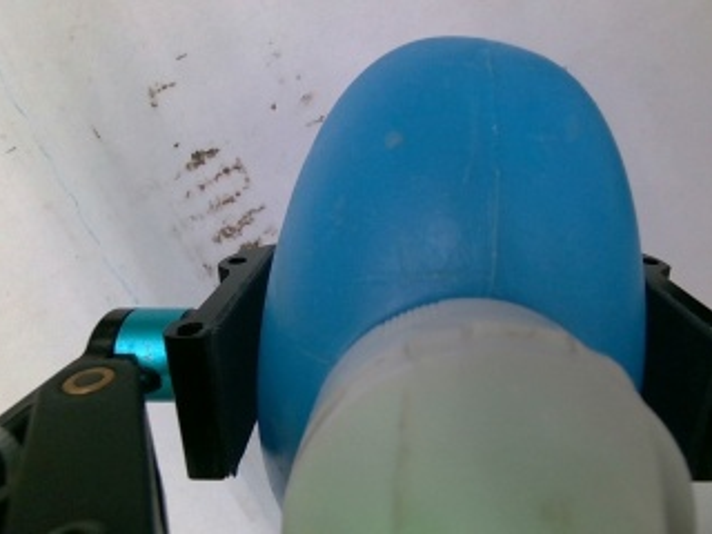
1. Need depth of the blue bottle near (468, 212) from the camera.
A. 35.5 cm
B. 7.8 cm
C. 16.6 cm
B. 7.8 cm
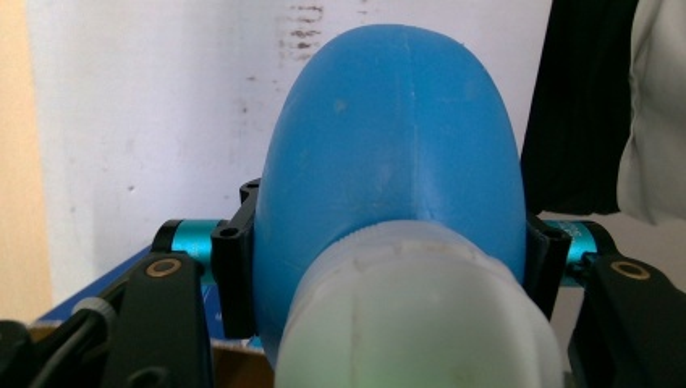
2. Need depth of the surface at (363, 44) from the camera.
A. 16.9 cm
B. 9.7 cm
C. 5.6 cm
B. 9.7 cm
